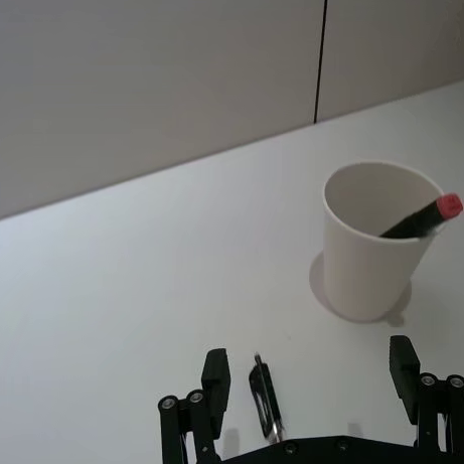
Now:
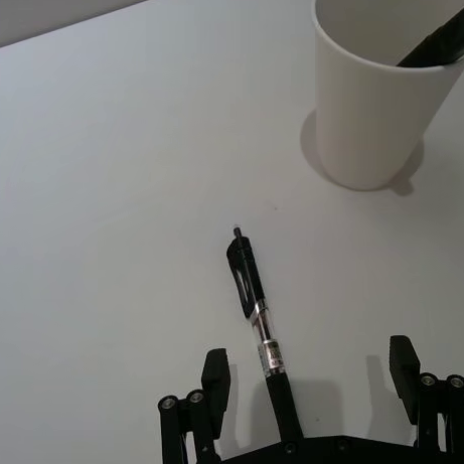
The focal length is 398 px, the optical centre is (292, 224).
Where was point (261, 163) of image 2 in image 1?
[277, 298]
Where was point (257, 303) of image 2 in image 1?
[274, 423]
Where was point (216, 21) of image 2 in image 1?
[241, 179]
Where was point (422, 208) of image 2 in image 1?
[413, 339]
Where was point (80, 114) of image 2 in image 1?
[129, 253]
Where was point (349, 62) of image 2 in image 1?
[350, 234]
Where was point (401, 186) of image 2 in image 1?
[394, 318]
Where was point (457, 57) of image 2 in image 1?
[427, 232]
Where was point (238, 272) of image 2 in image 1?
[258, 395]
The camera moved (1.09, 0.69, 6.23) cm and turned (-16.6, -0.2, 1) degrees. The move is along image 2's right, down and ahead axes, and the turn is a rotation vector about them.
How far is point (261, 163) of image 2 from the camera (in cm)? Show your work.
Same point in image 1: (277, 298)
Lens distortion: small
Corrected for the turn = (277, 298) rotated by (16.6, 0.2, -1) degrees = (279, 182)
Disparity in y = 182 - 163 = 19 px
Pixels from centre = 182 - 224 = -42 px
Depth = (focal length * move down - pixels from centre * move ahead) / disparity = (398 * 0.69 - (-42) * 6.23) / 19 = (274.62 - (-261.66)) / 19 = 536.28 / 19 = 28.2 cm
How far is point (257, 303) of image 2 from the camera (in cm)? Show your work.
Same point in image 1: (274, 423)
Lens distortion: small
Corrected for the turn = (274, 423) rotated by (16.6, 0.2, -1) degrees = (279, 294)
Disparity in x = 279 - 257 = 22 px
Pixels from centre = 279 - 292 = -13 px
Depth = (focal length * move right - pixels from centre * move ahead) / disparity = (398 * 1.09 - (-13) * 6.23) / 22 = (433.82 - (-80.99)) / 22 = 514.81 / 22 = 23.4 cm
